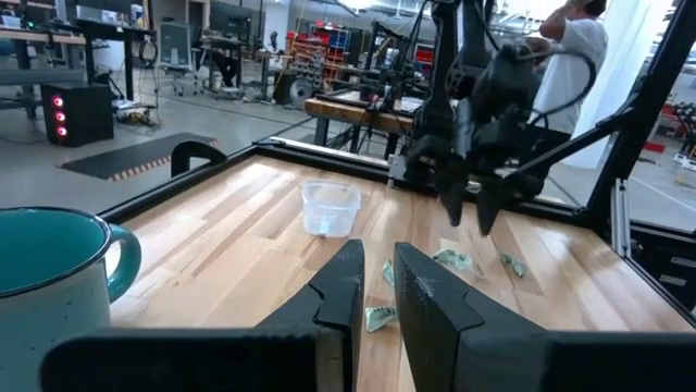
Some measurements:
<question>What is the forward (approach-axis) distance from the jaw tips to the teal mug at (59, 292)? No need to be exact. Reply in plain English.</question>
<answer>The teal mug at (59, 292) is 81 millimeters ahead.</answer>
<question>What is the forward (approach-axis) distance from the jaw tips to the container at (330, 223)? No need to be exact. Reply in plain English.</question>
<answer>The container at (330, 223) is 357 millimeters ahead.</answer>
<question>In this wrist-cam shot, is the container at (330, 223) right of the fingers? Write 1 for yes and 0 for no.</question>
<answer>0</answer>
<question>Is the tool tip left of the teal mug at (59, 292)? Write 1 for yes and 0 for no.</question>
<answer>0</answer>
<question>Camera frame question: should the TCP go up or down to point at the teal mug at (59, 292)? Reply in plain English.</question>
<answer>Needs to go down.</answer>
